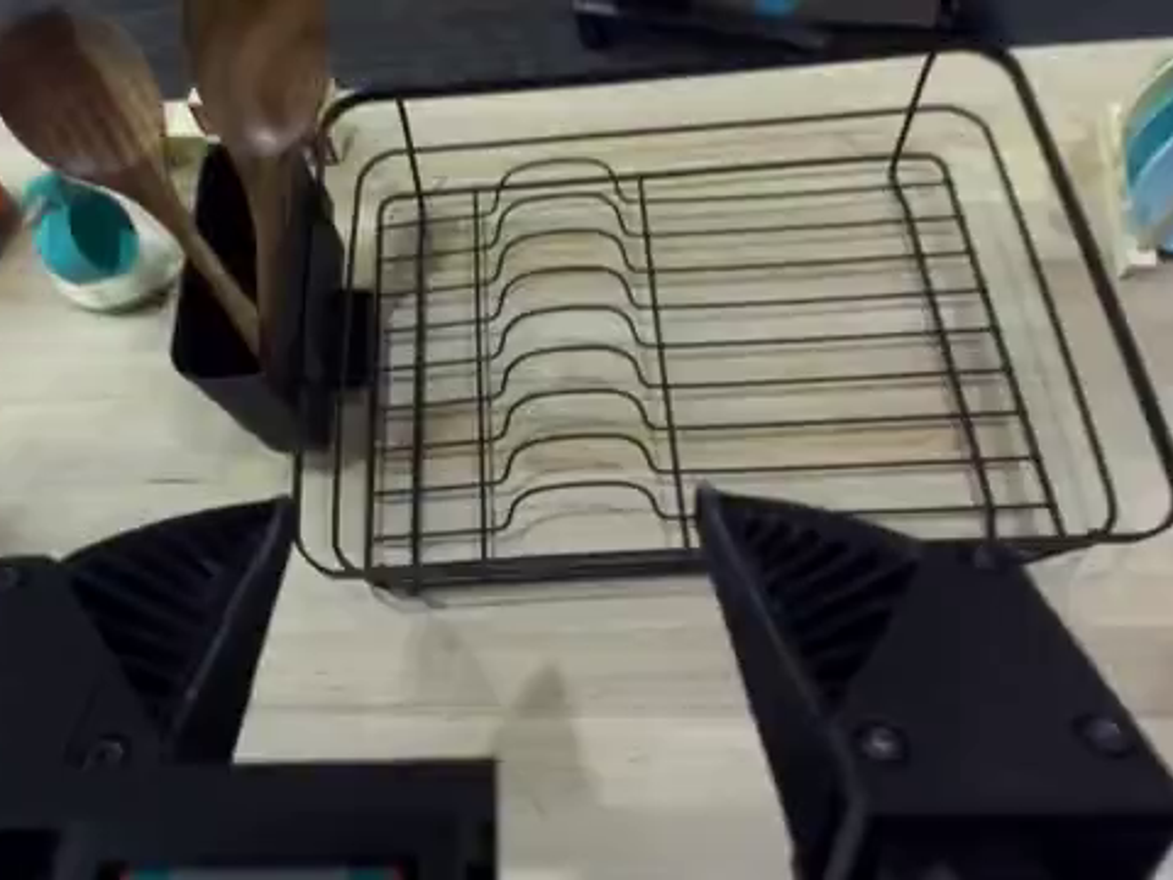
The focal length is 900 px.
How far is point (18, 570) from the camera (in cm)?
14.8
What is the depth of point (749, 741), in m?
0.446
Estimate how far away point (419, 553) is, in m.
0.505
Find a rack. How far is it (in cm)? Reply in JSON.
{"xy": [773, 304], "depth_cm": 55.2}
